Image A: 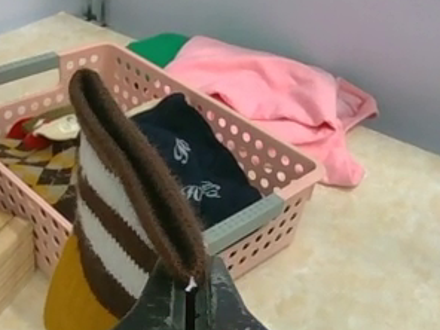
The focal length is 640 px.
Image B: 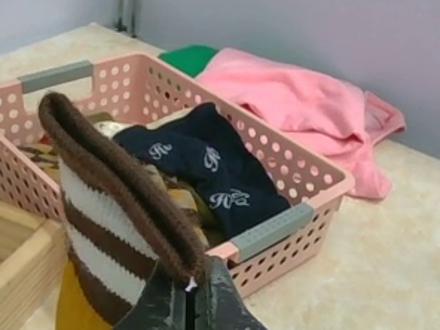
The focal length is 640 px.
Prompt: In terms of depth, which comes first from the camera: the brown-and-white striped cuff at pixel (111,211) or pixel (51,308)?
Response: the brown-and-white striped cuff at pixel (111,211)

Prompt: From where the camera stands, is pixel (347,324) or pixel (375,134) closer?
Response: pixel (347,324)

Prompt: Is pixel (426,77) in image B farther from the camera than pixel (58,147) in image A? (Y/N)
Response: Y

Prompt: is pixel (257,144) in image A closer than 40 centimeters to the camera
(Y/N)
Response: N

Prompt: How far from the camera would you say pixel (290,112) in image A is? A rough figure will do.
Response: 69 centimeters

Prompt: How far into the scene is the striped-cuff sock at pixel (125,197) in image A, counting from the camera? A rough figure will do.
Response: 14 centimeters

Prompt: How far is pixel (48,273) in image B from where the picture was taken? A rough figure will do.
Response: 47 centimeters

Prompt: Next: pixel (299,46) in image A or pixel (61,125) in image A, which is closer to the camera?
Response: pixel (61,125) in image A

